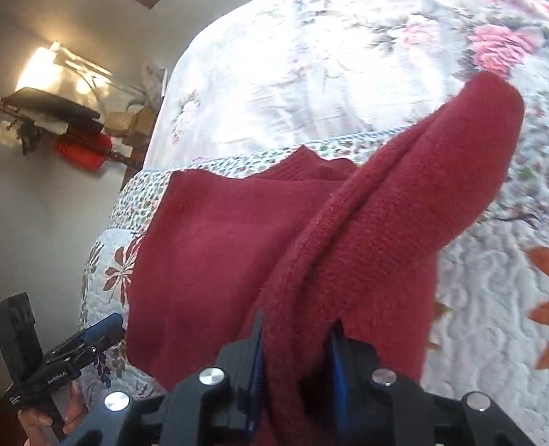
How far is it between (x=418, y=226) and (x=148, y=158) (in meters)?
1.183

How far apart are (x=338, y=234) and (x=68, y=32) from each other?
287.8cm

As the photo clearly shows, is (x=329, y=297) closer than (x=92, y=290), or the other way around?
(x=329, y=297)

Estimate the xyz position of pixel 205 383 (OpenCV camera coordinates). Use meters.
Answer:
(-0.019, 0.042, 0.073)

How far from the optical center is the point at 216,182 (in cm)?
42.7

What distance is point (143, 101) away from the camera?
8.413 feet

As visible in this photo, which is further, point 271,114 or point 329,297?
point 271,114

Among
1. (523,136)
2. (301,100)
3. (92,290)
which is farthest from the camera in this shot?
(301,100)

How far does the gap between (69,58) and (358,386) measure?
297.8 centimetres

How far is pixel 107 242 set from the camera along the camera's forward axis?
59.2 cm

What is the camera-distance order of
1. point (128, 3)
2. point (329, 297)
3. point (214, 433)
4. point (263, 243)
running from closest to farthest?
point (214, 433) < point (329, 297) < point (263, 243) < point (128, 3)

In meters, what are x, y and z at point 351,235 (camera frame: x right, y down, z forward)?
(0.026, 0.004, 0.105)

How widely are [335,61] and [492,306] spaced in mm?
607

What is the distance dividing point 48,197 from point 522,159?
2691mm

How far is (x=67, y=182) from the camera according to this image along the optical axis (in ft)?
6.974

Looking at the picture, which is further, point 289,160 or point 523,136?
point 289,160

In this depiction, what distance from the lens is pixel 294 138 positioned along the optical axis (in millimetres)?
640

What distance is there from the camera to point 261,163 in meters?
0.438

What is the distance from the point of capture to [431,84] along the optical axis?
447 millimetres

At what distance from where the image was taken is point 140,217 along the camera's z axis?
1.908ft

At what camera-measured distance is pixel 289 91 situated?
69.3 centimetres

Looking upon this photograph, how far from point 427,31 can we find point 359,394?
0.656 m

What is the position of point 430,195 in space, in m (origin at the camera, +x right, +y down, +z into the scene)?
(0.055, -0.010, 0.101)
